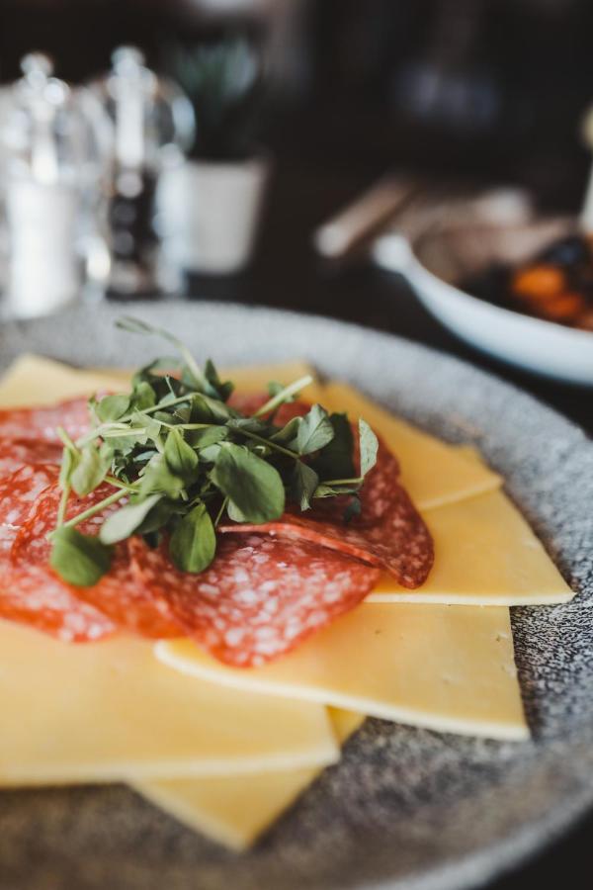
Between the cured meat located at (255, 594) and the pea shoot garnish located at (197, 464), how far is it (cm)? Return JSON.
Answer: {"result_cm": 4}
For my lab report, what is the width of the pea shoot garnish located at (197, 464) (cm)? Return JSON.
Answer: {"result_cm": 8}
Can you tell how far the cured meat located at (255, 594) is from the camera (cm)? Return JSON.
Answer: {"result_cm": 29}
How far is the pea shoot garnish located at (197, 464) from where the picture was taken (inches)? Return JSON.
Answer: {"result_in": 12}
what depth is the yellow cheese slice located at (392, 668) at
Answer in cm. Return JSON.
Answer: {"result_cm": 28}
